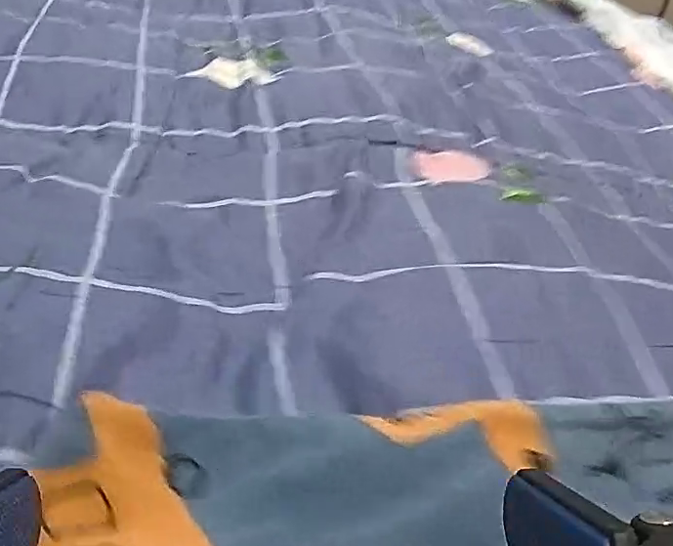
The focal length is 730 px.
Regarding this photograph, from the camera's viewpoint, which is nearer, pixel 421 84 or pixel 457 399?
pixel 457 399

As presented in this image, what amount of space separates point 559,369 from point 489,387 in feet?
0.103

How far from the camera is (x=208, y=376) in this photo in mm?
207

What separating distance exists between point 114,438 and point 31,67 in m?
0.264

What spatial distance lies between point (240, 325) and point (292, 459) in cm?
6.7

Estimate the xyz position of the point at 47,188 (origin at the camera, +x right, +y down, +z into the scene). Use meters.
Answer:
(-0.110, -0.033, 0.264)

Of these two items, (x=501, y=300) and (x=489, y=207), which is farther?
(x=489, y=207)

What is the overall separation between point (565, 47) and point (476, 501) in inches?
22.40

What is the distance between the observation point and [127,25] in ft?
1.455

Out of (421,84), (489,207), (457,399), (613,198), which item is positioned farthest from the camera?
(421,84)

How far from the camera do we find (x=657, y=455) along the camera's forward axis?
203mm

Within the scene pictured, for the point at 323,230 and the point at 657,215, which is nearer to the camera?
the point at 323,230

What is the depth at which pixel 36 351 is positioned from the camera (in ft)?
0.632

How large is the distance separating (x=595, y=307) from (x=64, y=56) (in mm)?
305

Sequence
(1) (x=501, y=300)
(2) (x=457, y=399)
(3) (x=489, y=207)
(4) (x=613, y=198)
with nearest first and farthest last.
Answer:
(2) (x=457, y=399)
(1) (x=501, y=300)
(3) (x=489, y=207)
(4) (x=613, y=198)

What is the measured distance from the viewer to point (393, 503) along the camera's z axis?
171 mm

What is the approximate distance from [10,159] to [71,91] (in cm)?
8.3

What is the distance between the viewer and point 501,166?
0.372 m

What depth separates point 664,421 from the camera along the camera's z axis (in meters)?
0.214

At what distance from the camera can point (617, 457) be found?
19.5cm

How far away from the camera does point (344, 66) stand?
429 mm

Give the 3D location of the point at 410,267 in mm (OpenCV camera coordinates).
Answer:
(27, -2, 265)

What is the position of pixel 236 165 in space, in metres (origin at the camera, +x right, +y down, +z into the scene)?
(-0.044, -0.048, 0.321)
